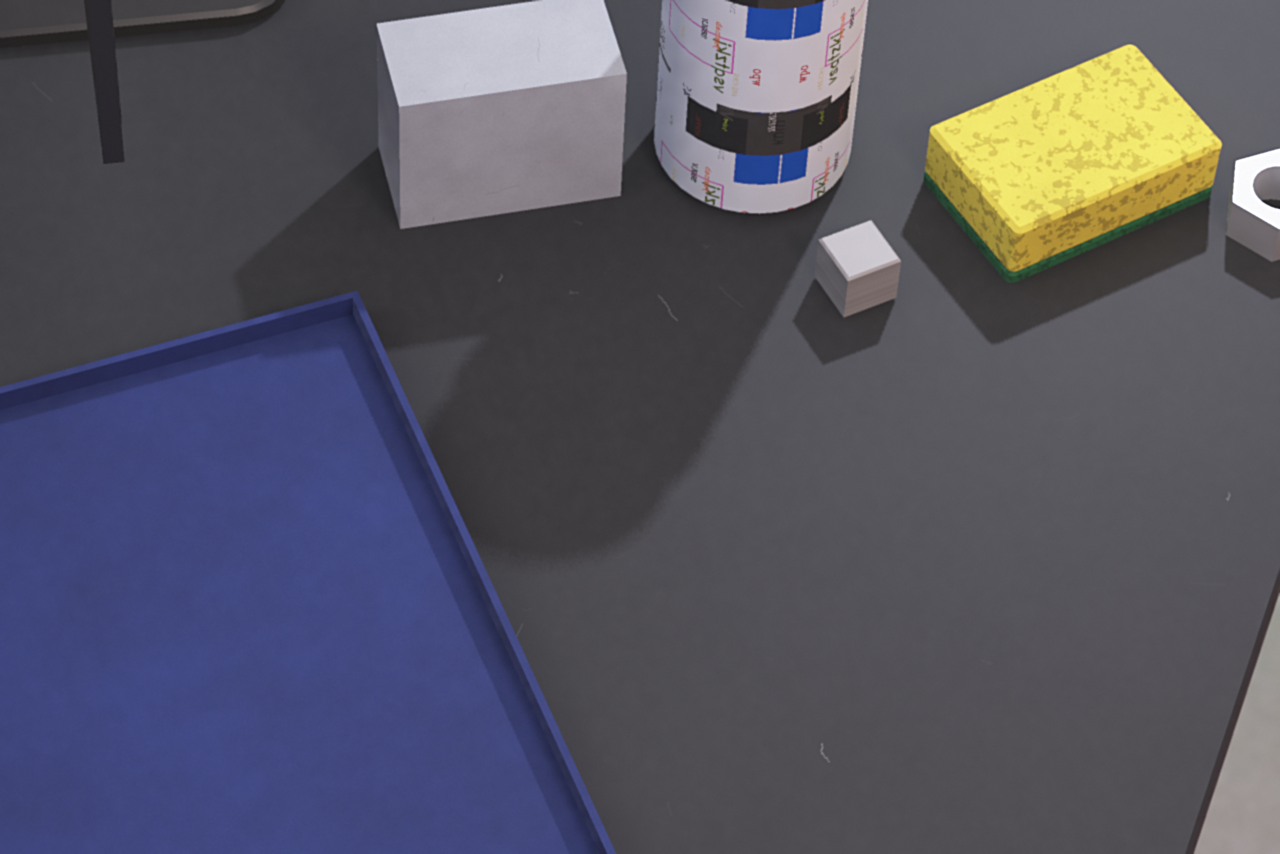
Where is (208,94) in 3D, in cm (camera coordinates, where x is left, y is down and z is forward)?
(17.8, -13.7, 170.3)

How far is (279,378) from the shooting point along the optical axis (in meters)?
1.606

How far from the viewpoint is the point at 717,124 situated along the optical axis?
163.1 centimetres

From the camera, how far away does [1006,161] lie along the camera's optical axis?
1652 millimetres

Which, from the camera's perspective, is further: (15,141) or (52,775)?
(15,141)

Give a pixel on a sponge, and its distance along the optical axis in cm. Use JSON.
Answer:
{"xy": [1071, 163], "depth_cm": 165.3}

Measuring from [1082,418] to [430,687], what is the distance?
0.285 metres

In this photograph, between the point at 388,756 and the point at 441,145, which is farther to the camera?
the point at 441,145

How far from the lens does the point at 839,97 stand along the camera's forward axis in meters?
1.634

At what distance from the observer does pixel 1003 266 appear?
165.3 cm

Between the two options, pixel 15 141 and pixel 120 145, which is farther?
pixel 15 141

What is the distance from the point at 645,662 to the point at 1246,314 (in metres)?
0.298

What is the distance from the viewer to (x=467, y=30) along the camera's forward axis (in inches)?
64.27

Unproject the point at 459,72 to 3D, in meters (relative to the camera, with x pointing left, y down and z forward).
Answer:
(0.071, -0.139, 1.618)

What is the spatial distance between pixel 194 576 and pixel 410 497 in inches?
3.49

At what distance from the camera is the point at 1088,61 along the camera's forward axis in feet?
5.547

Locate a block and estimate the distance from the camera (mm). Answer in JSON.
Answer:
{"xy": [500, 110], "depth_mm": 1621}

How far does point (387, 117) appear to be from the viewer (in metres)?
1.646

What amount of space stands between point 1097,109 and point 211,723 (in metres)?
0.447
